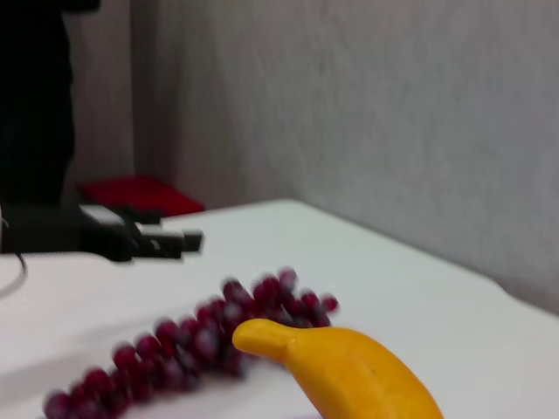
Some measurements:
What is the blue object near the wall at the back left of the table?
That object is red, not blue.

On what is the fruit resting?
On a white table.

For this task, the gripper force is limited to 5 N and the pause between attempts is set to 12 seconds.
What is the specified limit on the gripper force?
5 N.

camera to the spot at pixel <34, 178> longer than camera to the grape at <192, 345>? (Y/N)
Y

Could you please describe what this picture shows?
The picture shows a yellow-orange, banana-like object in front of a bunch of dark red grapes on a white table, with a black mechanical device at the left, a red object behind it and a grey wall in the background.

